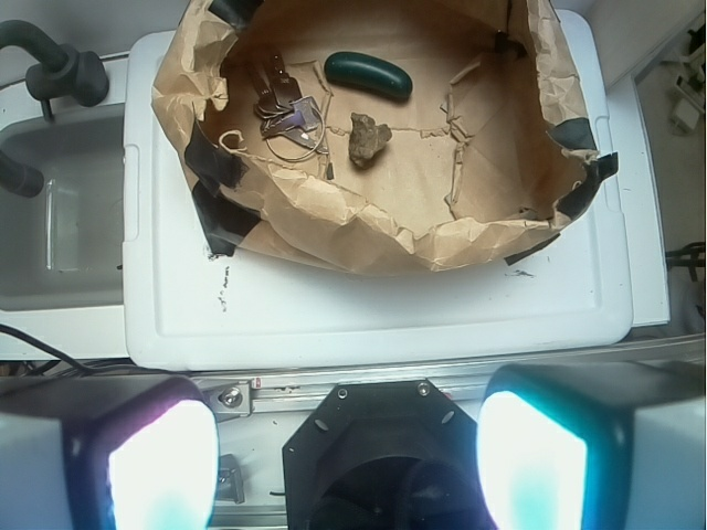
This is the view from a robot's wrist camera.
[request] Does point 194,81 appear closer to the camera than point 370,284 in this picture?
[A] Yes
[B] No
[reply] A
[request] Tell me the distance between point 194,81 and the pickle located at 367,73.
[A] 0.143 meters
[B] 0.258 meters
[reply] A
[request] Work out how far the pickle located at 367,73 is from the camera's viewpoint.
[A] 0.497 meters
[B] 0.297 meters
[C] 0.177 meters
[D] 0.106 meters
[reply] B
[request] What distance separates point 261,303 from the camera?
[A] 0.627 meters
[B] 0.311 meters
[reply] B
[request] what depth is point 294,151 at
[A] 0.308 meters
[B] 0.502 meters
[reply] A
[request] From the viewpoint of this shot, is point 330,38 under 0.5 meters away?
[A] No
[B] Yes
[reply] B
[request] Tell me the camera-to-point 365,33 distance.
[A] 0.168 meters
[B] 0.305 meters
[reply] B
